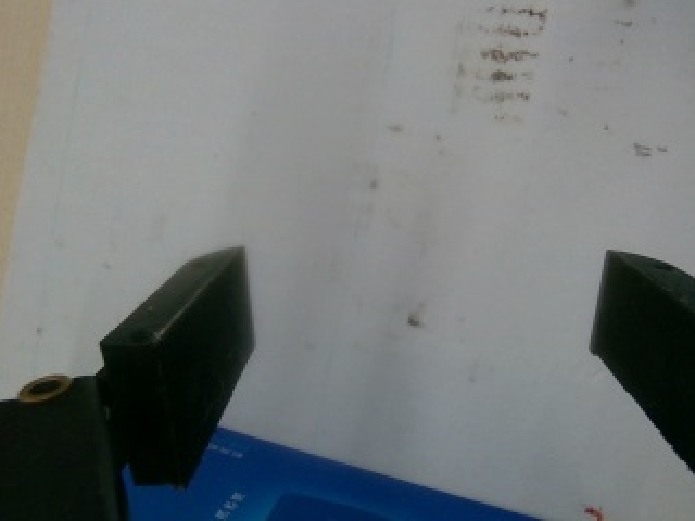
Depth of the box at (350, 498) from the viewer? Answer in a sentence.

The box at (350, 498) sits about 21.9 cm away.

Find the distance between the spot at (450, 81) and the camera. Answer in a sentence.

It's about 24.3 cm away.

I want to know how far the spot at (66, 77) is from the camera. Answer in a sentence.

It's 28.4 cm away.

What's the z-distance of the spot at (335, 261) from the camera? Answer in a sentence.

I'd estimate 25.5 cm.

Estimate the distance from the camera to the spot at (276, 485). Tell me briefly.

About 21.7 cm from the camera.

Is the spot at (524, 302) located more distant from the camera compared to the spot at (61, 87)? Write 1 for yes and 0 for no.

0

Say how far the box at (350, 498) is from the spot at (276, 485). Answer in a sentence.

It's about 3.5 cm.

